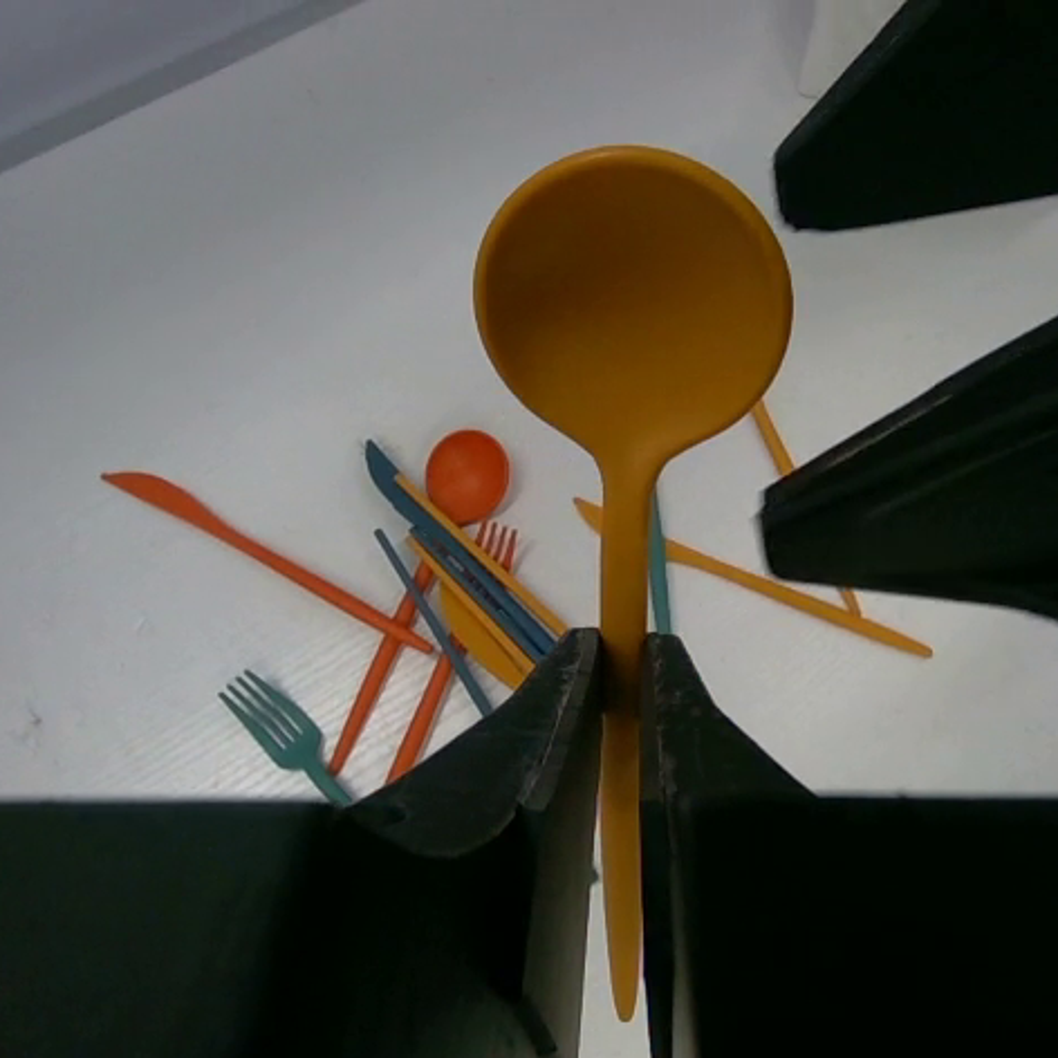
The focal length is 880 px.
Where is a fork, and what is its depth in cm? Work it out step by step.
Position in the image: (270, 716)
Endpoints: (272, 760), (313, 719)
Size in pixels = sqrt((313 - 272)**2 + (760 - 719)**2) = 58 px
Actual size ~ 2.5 cm
Distance from the camera = focal length * actual size / size in pixels = 880 * 2.5 / 58 = 37.9 cm
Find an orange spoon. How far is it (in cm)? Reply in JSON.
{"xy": [633, 279], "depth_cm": 11.2}
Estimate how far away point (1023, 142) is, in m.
0.123
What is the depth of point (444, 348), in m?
0.458
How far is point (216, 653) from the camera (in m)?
0.403
